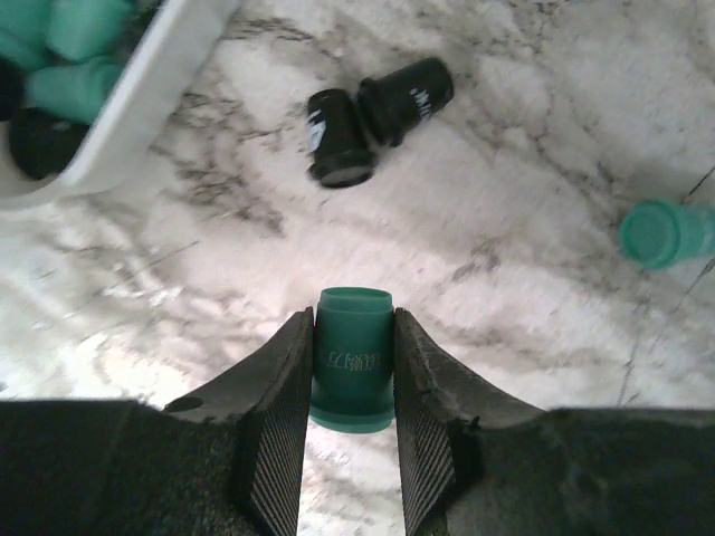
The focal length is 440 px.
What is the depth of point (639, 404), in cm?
25.0
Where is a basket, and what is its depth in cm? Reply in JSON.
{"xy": [151, 78], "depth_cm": 18.6}
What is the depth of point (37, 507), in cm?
2.9
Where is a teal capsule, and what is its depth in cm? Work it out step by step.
Pixel: (353, 355)
Edge pixels: (352, 287), (352, 432)
Size in pixels = 432 − 287 = 145 px
Actual size ≈ 4.7 cm
Distance from the camera = focal length × actual size / size in pixels = 440 × 4.7 / 145 = 14.3 cm
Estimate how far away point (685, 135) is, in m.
0.232
